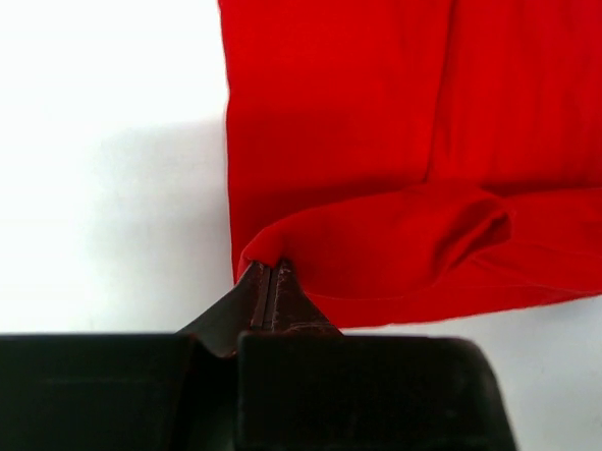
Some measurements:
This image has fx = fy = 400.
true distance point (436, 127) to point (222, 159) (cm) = 12
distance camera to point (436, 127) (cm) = 23
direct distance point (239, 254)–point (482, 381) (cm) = 21
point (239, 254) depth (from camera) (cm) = 23
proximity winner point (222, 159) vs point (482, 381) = point (482, 381)
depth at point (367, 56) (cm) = 21
